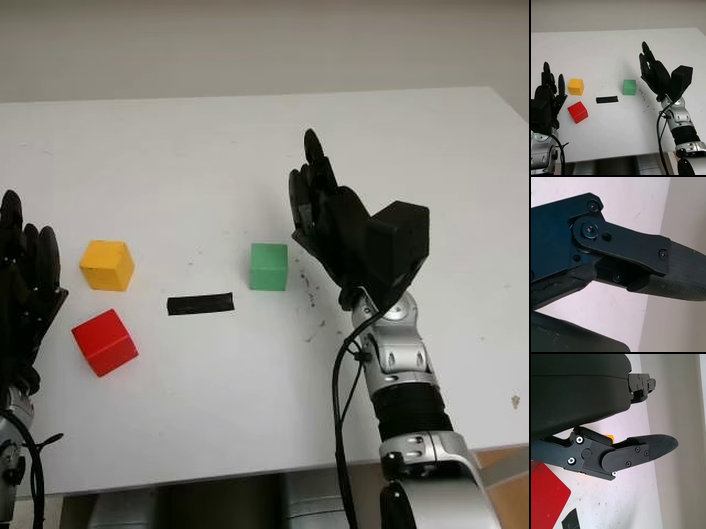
Prompt: distance camera point (646, 190)
A. 150.8 cm
B. 288.8 cm
C. 78.8 cm
D. 41.2 cm
Response: C.

Prompt: depth from camera for point (700, 198)
A. 141.8 cm
B. 258.2 cm
Response: A.

Prompt: If I'm looking through this camera, how far away is point (660, 308)?
A. 148.1 cm
B. 212.3 cm
C. 103.4 cm
D. 72.1 cm
Response: C.

Prompt: Find the depth of point (682, 230).
A. 251.0 cm
B. 129.9 cm
C. 67.2 cm
Response: B.

Prompt: i need the depth for point (648, 330)
A. 98.4 cm
B. 48.3 cm
Response: A.

Prompt: What's the distance from my viewpoint to point (634, 190)?
A. 291.6 cm
B. 67.4 cm
C. 606.5 cm
D. 140.3 cm
Response: B.

